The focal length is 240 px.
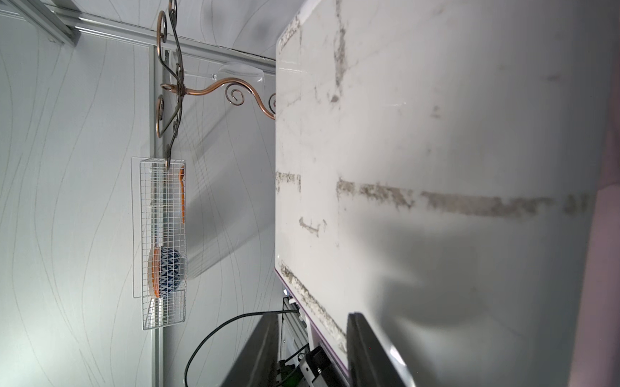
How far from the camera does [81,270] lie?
2.021 feet

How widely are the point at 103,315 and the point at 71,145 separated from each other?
0.441 m

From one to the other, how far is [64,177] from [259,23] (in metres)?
0.598

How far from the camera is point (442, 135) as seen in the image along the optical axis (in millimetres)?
77

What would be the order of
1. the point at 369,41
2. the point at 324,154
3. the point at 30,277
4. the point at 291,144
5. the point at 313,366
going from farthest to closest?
the point at 30,277, the point at 313,366, the point at 291,144, the point at 324,154, the point at 369,41

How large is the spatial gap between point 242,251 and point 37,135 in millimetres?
578

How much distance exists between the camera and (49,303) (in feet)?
1.960

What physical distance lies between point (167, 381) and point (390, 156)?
0.986m

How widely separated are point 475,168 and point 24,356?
1034 mm

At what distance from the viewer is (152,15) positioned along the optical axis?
514 millimetres

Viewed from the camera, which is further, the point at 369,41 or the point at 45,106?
the point at 45,106

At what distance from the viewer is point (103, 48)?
1.901ft

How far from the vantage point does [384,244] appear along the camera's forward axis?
0.100m

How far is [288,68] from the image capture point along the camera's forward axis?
178mm

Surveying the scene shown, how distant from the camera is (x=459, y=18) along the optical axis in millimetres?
71

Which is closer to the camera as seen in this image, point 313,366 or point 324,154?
point 324,154

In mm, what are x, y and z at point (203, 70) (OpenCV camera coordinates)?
(-300, -323, 669)

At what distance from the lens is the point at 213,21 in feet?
1.706

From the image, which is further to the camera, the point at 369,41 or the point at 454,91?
the point at 369,41

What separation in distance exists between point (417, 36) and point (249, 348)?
0.108 m

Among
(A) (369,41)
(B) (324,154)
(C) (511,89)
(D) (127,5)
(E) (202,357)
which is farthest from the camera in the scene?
(E) (202,357)

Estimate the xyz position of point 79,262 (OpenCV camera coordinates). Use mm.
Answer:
(-615, 173, 612)

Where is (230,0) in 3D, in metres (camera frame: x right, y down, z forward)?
(-0.151, -0.338, 0.450)
